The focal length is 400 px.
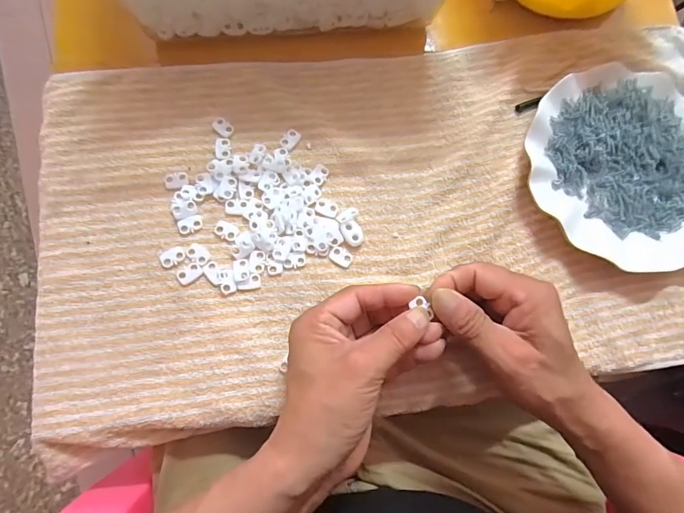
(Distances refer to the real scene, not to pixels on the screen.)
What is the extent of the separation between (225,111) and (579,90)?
1.023ft

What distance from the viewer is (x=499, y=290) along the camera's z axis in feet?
0.85

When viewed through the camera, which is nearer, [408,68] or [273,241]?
[273,241]

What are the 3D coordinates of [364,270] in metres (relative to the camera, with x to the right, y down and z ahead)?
(0.018, 0.011, 0.327)

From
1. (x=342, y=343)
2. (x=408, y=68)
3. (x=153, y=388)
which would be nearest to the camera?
(x=342, y=343)

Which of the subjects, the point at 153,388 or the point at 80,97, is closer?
the point at 153,388

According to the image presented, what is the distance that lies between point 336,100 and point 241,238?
149 mm

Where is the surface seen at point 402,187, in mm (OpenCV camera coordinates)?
(52, -59, 345)

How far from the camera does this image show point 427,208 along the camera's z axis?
0.34m

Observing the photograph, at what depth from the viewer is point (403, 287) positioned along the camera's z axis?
10.74 inches

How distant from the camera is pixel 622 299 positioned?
334 millimetres

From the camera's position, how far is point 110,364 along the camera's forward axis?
29.5 cm

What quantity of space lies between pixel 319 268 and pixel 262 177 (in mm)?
88

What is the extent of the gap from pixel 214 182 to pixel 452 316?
211 millimetres

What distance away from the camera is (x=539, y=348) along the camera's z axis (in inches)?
9.63

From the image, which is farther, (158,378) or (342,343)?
(158,378)

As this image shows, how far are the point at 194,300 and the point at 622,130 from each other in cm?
39.2

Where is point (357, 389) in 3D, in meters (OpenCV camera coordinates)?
(0.009, 0.076, 0.229)

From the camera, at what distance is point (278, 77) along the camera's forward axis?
1.166 ft

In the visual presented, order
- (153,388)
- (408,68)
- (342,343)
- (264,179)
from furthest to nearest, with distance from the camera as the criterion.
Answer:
1. (408,68)
2. (264,179)
3. (153,388)
4. (342,343)

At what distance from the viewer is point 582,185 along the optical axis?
0.35 meters

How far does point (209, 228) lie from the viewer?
322mm

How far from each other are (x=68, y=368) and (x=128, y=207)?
127 mm
